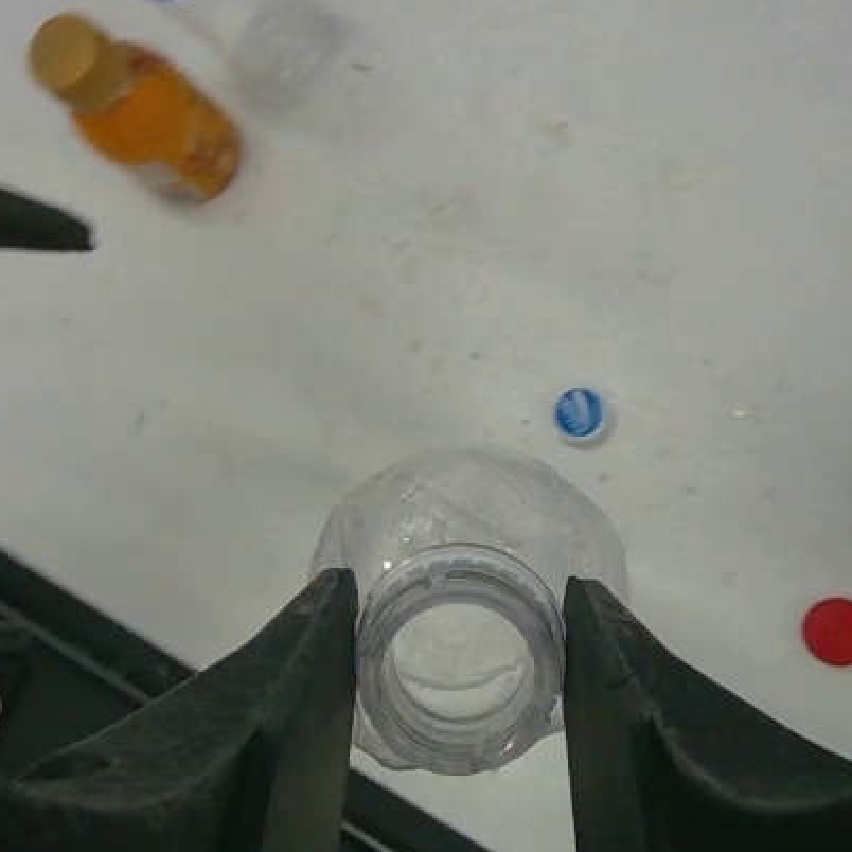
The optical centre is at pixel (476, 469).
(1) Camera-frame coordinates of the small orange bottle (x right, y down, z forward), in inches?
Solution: (-6.5, -6.9, 18.5)
